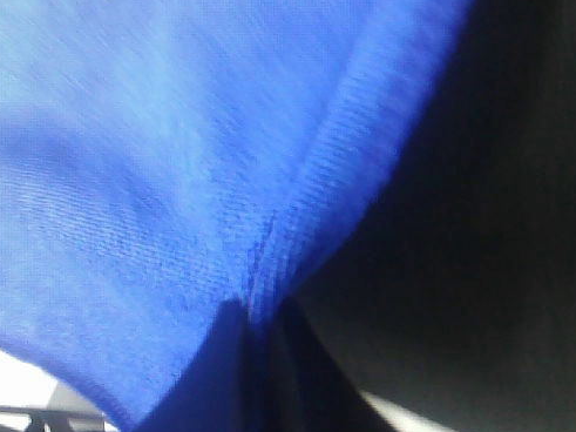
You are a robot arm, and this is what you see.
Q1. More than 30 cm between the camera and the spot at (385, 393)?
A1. Nope

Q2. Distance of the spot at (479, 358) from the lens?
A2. 13.9 cm

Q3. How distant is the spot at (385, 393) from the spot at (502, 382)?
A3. 3.0 cm

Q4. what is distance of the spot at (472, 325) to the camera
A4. 13.7 cm

